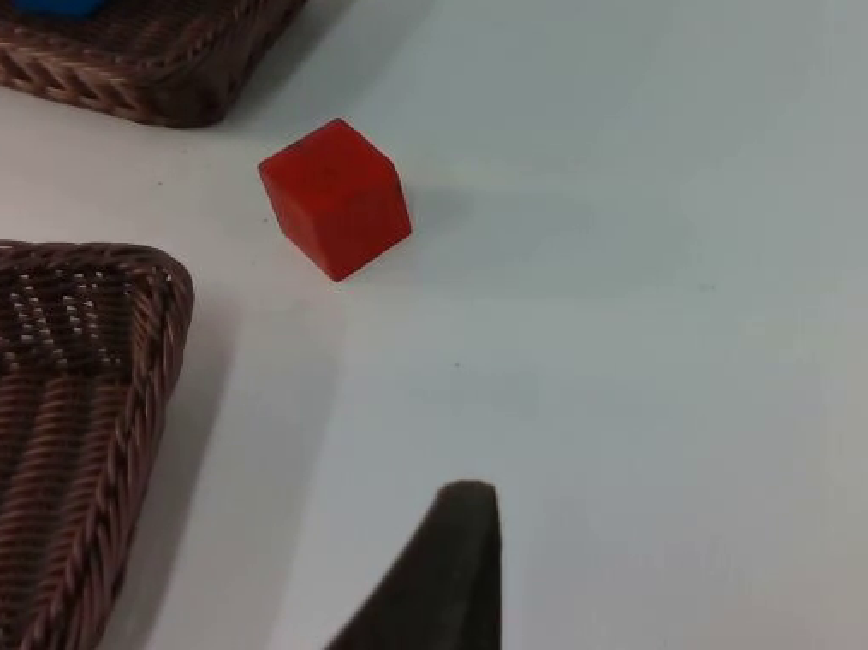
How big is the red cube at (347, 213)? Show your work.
Actual size ≈ 6.6 cm
Opposite edges: (303, 139), (373, 256)
Apparent size = √((373 - 303)² + (256 - 139)²) = 136 px
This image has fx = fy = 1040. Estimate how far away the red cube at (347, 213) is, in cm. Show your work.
Distance = focal length · actual size / apparent size = 1040 · 6.6 / 136 = 50.5 cm
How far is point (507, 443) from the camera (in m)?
0.443
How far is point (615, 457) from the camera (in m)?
0.436
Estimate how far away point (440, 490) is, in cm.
43.0
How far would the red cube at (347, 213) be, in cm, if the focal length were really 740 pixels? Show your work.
Distance = focal length · actual size / apparent size = 740 · 6.6 / 136 = 35.9 cm
